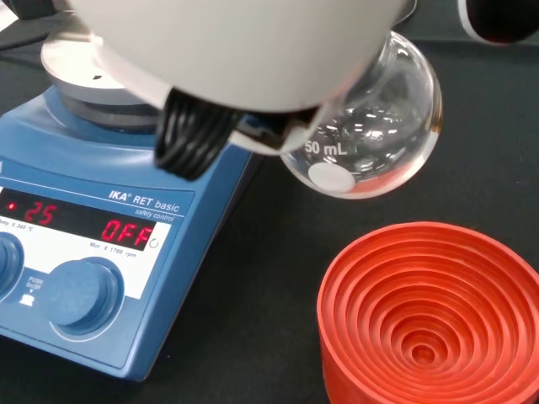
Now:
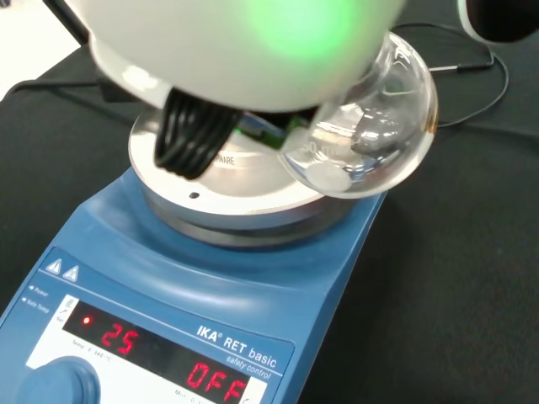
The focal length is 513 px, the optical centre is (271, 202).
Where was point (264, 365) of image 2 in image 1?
[169, 211]
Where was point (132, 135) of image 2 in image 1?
[45, 47]
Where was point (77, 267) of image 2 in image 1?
[1, 162]
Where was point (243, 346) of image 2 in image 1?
[150, 200]
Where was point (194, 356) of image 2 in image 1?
[107, 215]
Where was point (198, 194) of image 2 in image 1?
[100, 76]
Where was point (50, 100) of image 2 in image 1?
out of view
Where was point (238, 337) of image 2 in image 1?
[146, 194]
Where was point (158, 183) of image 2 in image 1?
[67, 75]
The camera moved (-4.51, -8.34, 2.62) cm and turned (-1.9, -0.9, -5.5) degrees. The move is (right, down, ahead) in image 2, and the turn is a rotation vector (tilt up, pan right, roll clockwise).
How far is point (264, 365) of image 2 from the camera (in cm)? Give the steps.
Match in image 1: (169, 211)
Lens distortion: small
Corrected for the turn = (169, 211) rotated by (1.9, 0.9, 5.5) degrees = (178, 185)
Disparity in y = 185 − 365 = -180 px
Pixels from centre = 185 − 202 = -17 px
Depth = (focal length × move down − pixels from centre × move ahead) / disparity = (513 × (-8.34) − (-17) × 2.62) / (-180) = (-4278.42 − (-44.54)) / (-180) = -4233.88 / (-180) = 23.5 cm
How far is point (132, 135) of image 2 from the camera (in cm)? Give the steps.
Match in image 1: (45, 47)
Lens distortion: small
Corrected for the turn = (45, 47) rotated by (1.9, 0.9, 5.5) degrees = (69, 9)
Disparity in y = 9 − 135 = -126 px
Pixels from centre = 9 − 202 = -193 px
Depth = (focal length × move down − pixels from centre × move ahead) / disparity = (513 × (-8.34) − (-193) × 2.62) / (-126) = (-4278.42 − (-505.66)) / (-126) = -3772.76 / (-126) = 29.9 cm
